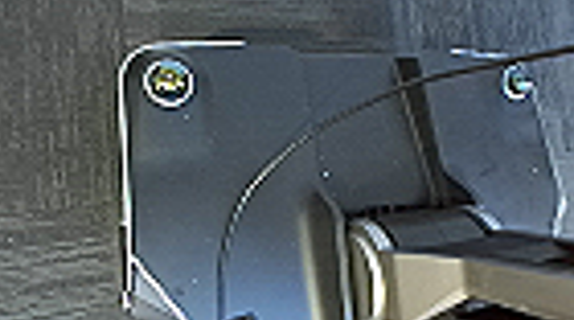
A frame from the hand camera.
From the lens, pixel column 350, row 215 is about 19 in away.
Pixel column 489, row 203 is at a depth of 21 in.
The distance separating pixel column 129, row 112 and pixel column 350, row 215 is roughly 12 in.
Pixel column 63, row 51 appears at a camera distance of 26 in.
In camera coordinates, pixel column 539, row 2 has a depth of 42 in.
